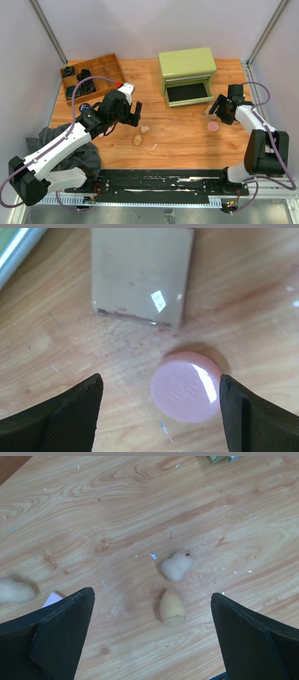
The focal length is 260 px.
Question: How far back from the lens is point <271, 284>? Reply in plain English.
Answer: Point <271, 284> sits about 15.4 cm away.

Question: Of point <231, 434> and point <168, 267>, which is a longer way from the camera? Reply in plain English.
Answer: That would be point <168, 267>.

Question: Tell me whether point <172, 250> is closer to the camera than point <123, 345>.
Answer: Yes.

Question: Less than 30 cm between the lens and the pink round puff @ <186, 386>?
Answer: Yes.

